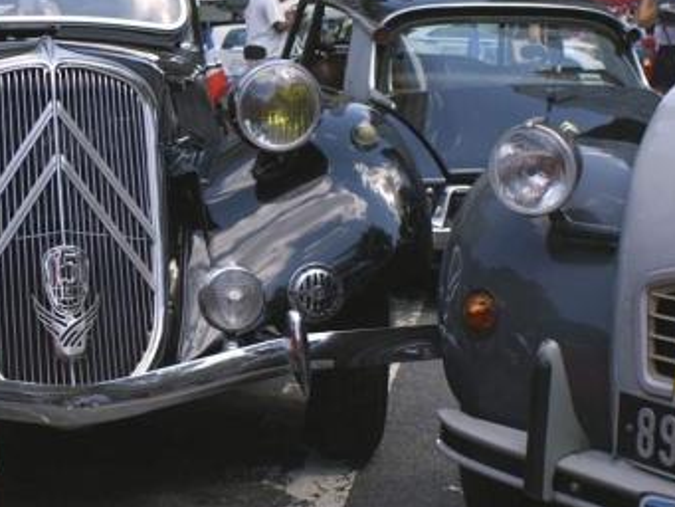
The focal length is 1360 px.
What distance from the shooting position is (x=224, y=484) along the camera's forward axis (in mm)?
4400

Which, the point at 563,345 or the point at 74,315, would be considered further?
the point at 74,315

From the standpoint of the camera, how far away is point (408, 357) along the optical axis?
13.3 ft

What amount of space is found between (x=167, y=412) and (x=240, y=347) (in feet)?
4.17

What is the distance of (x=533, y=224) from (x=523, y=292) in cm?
21

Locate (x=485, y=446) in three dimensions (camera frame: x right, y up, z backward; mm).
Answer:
(332, -436, -3204)

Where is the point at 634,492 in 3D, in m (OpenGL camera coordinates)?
(0.58, -0.47, -2.85)

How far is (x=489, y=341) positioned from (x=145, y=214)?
50.8 inches

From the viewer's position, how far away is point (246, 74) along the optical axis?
4602 mm

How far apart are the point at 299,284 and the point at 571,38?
168 inches

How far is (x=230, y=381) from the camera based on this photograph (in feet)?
12.5

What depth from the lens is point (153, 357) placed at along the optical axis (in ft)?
13.1

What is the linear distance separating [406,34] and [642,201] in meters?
4.75

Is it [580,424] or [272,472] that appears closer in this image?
[580,424]

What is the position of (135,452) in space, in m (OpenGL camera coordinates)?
(-0.69, -0.68, -4.67)

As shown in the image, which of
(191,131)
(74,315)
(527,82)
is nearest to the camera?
(74,315)

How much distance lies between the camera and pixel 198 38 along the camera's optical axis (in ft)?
19.0

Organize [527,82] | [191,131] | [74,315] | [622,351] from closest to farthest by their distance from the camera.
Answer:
[622,351] → [74,315] → [191,131] → [527,82]

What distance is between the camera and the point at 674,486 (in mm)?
2855

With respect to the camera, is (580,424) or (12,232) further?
(12,232)

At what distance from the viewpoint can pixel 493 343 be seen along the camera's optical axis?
10.7 ft

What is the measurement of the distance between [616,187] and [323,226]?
1.17 m

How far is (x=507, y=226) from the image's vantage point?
337 cm
